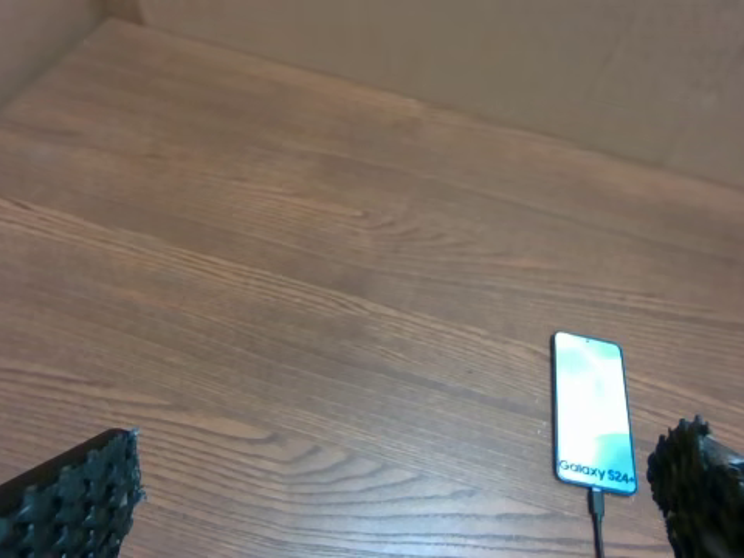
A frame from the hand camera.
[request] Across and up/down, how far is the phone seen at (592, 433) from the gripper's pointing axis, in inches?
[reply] It's 7.9 in right and 10.7 in down in the gripper's frame.
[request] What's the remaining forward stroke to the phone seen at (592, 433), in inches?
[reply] Looks like 11.7 in.
